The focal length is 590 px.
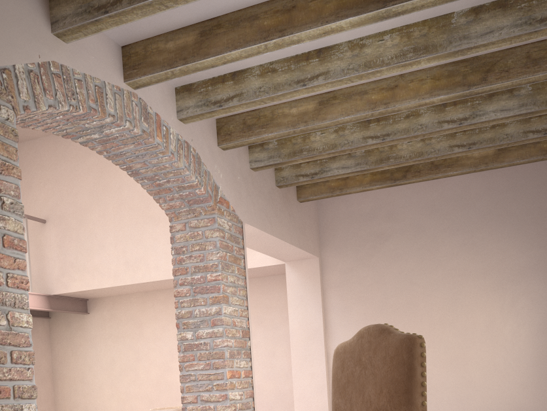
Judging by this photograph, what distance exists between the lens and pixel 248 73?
3.93 m

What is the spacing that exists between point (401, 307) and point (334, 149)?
6.65 feet

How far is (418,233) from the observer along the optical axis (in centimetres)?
610

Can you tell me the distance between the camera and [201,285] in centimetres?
429

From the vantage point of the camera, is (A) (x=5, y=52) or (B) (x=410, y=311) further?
(B) (x=410, y=311)

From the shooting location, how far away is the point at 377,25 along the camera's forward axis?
359 centimetres

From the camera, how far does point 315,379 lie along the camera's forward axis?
6.08 m

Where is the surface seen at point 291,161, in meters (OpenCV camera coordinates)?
(0.14, -0.33, 4.93)

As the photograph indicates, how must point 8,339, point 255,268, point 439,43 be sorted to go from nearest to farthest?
point 8,339
point 439,43
point 255,268

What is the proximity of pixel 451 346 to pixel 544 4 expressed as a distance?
333 cm

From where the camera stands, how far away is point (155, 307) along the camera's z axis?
7925 mm

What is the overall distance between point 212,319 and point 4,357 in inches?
76.8

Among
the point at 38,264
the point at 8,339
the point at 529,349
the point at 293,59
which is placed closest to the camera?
the point at 8,339

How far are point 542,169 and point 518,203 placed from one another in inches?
14.1

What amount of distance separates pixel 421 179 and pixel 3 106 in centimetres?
377

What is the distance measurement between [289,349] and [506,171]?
3081mm

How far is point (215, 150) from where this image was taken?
178 inches

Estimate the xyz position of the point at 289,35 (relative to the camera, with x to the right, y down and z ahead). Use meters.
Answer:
(0.08, -0.79, 3.24)

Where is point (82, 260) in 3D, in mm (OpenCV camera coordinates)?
(-2412, 681, 7679)

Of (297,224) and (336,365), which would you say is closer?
(336,365)

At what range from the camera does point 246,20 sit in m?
3.36

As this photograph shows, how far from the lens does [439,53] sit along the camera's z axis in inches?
137

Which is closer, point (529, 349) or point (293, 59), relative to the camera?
point (293, 59)
